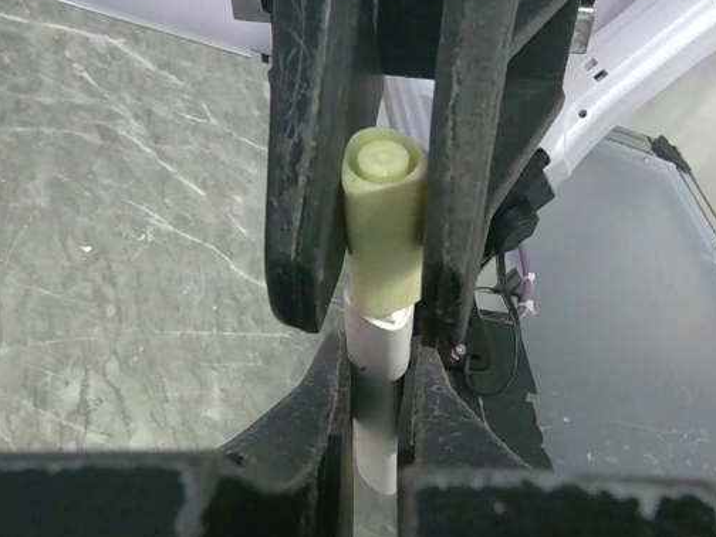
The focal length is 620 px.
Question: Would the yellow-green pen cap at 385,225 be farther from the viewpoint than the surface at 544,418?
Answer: no

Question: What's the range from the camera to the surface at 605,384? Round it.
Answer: approximately 53 centimetres

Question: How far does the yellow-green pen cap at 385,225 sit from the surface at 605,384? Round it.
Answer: approximately 51 centimetres

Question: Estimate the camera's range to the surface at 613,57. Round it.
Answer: approximately 39 centimetres

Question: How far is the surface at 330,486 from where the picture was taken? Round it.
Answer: approximately 7 centimetres

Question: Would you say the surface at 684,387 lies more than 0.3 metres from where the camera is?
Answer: yes

